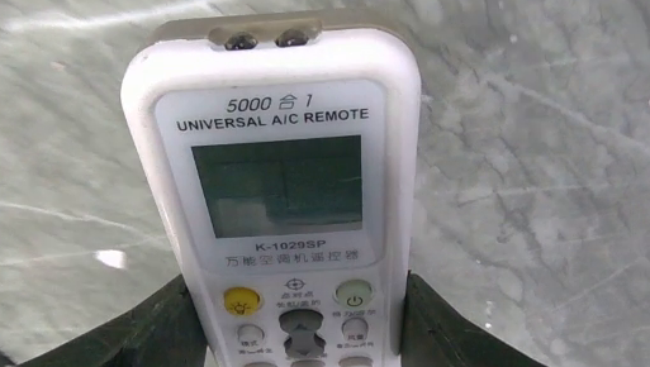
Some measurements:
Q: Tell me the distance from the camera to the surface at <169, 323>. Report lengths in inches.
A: 4.2 inches
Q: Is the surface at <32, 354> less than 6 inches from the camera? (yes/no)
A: No
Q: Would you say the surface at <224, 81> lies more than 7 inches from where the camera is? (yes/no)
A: No
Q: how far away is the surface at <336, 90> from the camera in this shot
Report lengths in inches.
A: 3.5 inches
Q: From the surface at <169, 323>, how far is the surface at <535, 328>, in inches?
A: 6.0 inches
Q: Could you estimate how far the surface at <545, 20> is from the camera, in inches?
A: 5.9 inches
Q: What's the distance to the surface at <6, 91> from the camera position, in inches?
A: 6.4 inches
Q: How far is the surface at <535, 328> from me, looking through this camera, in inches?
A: 8.1 inches
